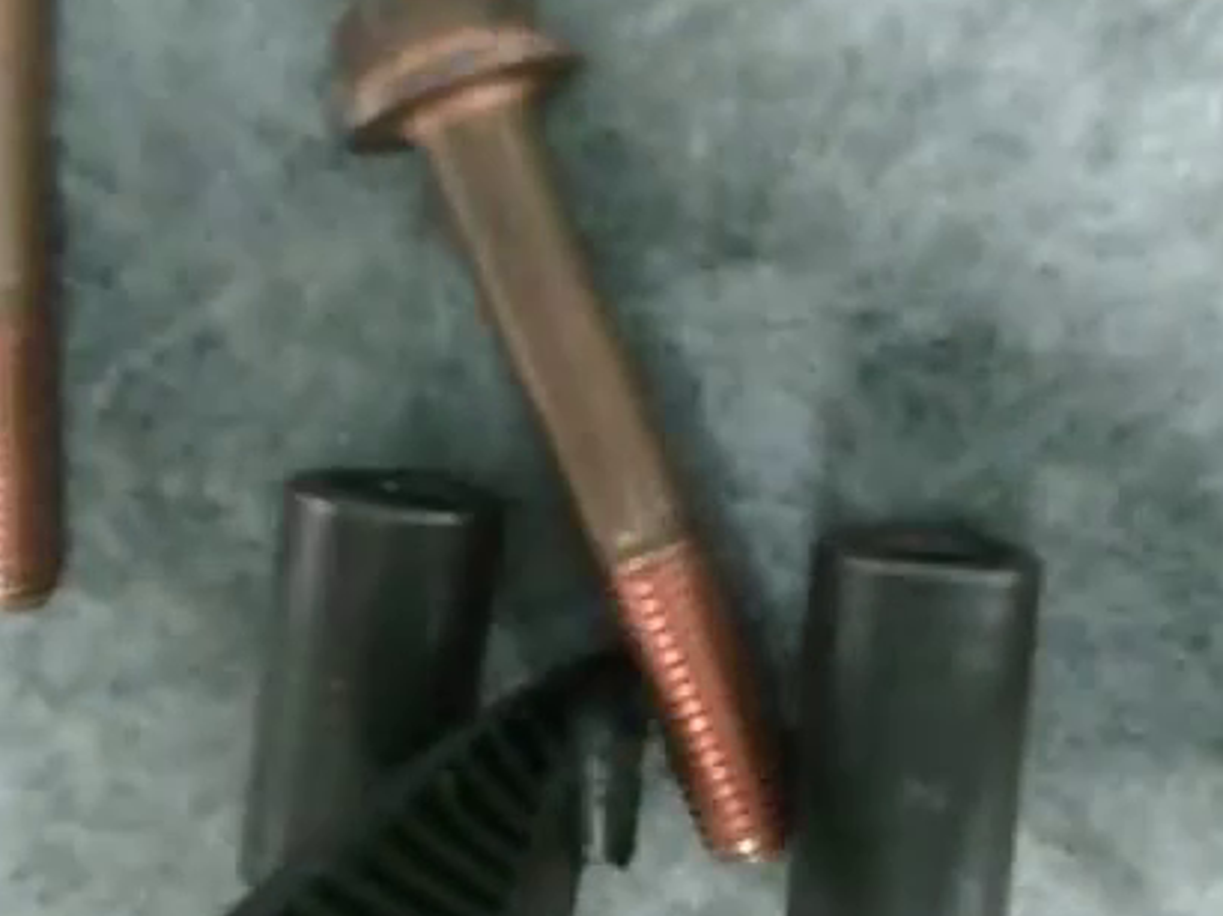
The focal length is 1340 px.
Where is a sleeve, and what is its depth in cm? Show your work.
Position in the image: (908, 765)
Opposite edges: (796, 749), (1021, 773)
Size in the image = sqrt((1021 - 796)^2 + (773 - 749)^2) = 226 px
True size: about 1.8 cm
Depth = focal length * true size / size in the image = 1340 * 1.8 / 226 = 10.7 cm
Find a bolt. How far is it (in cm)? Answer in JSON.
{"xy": [541, 329], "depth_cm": 10.8}
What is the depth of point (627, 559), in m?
0.11
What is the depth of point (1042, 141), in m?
0.11
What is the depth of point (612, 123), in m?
0.11
